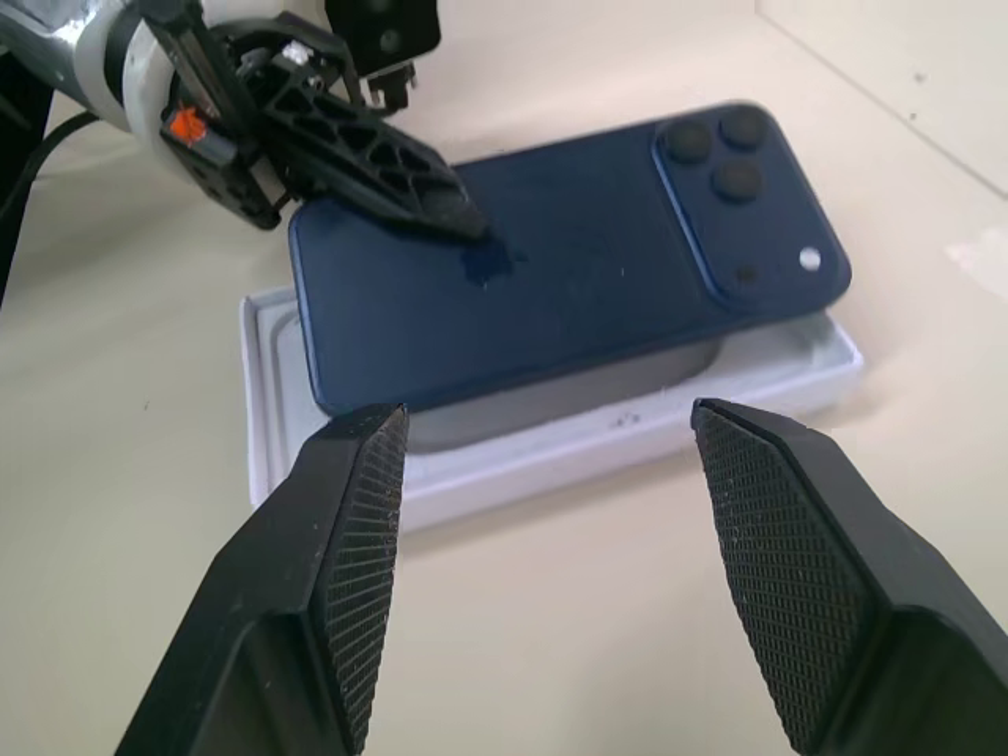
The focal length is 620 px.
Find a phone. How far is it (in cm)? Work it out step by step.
Pixel: (673, 232)
Endpoints: (302, 323), (813, 195)
Apparent size = sqrt((813 - 302)^2 + (323 - 195)^2) = 527 px
Physical size ≈ 15.9 cm
Distance = focal length * physical size / apparent size = 620 * 15.9 / 527 = 18.7 cm
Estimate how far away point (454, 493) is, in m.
0.180
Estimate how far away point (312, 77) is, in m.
0.192
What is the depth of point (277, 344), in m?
0.218
